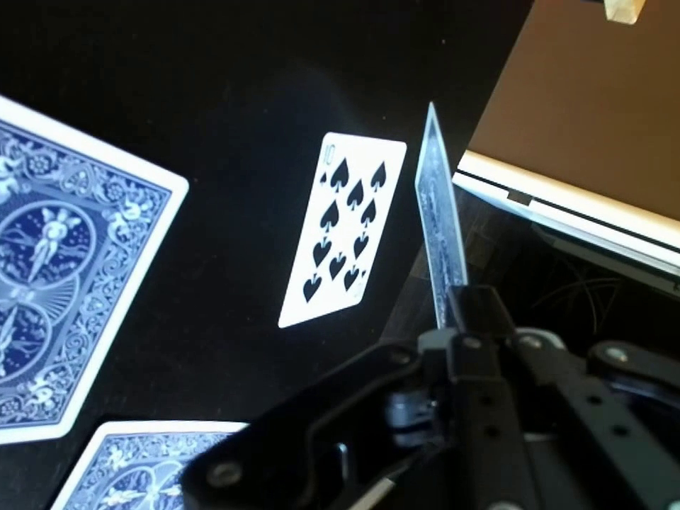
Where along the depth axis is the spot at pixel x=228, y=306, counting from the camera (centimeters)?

20.9 cm.

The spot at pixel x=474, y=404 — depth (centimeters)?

9.4 cm.

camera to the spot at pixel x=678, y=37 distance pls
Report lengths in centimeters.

153.5 cm.

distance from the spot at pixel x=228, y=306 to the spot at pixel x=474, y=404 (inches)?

5.3 in.

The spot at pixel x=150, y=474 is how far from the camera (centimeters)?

21.2 cm.

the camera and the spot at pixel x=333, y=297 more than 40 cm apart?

No.

